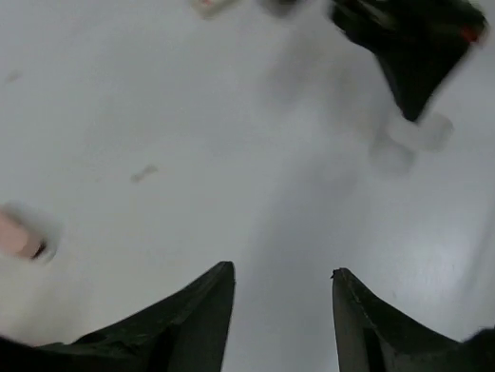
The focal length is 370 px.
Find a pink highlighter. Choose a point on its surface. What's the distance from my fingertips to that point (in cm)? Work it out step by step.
Where the fingertips would meet: at (281, 273), depth ≈ 14.9 cm
Pink highlighter: at (14, 240), depth ≈ 30.1 cm
Forward = object depth − fingertip depth = 30.1 − 14.9 = 15.2 cm
Right of the fingertips ≈ -22.4 cm
Down from the fingertips ≈ -1.0 cm
Distance = √(forward² + right² + down²) = √(15.2² + (-22.4)² + (-1.0)²) = 27.1 cm
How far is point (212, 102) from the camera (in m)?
0.399
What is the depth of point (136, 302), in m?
0.337
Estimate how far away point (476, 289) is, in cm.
38.3
